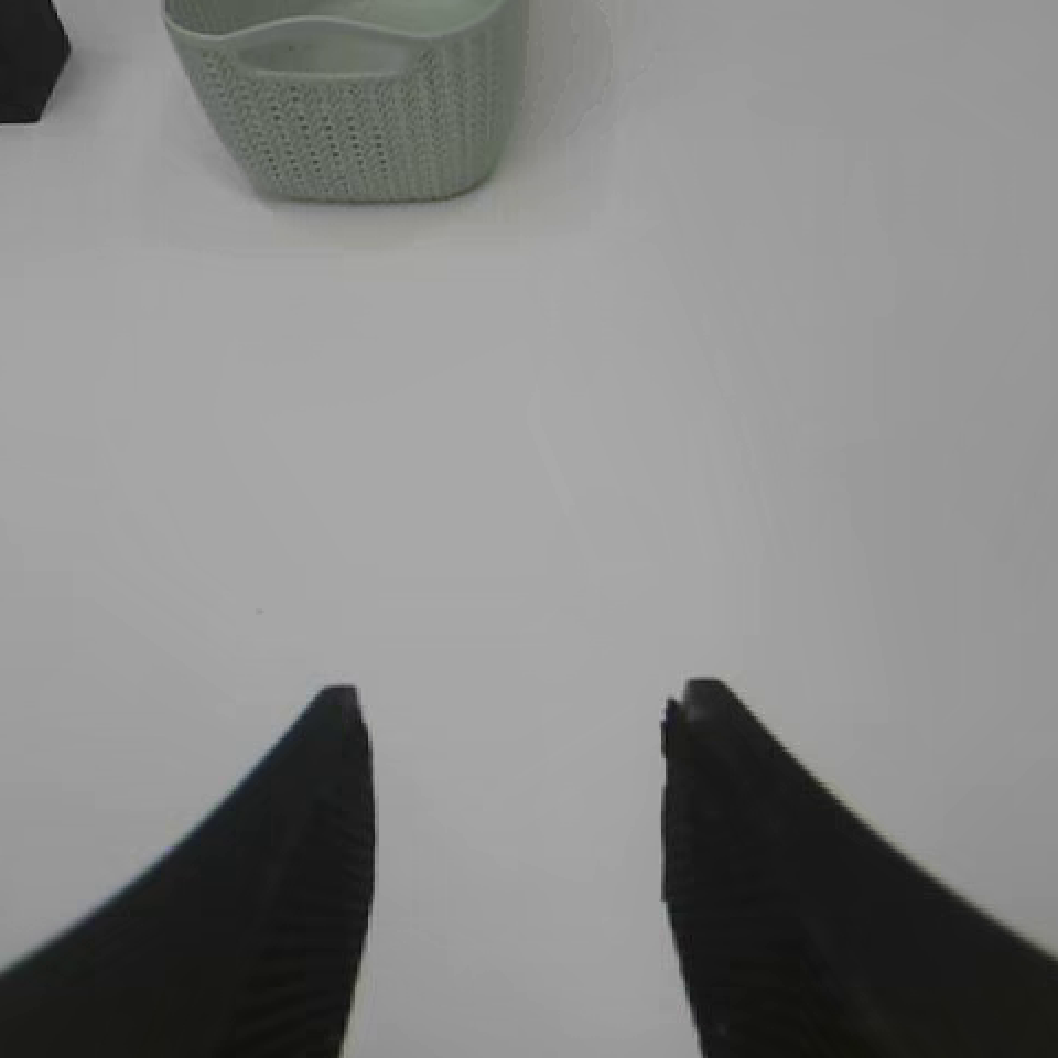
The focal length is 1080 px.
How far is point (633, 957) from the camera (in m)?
0.309
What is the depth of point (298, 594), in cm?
38.6
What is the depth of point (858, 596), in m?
0.373
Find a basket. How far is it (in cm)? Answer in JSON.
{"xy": [347, 93], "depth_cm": 45.0}
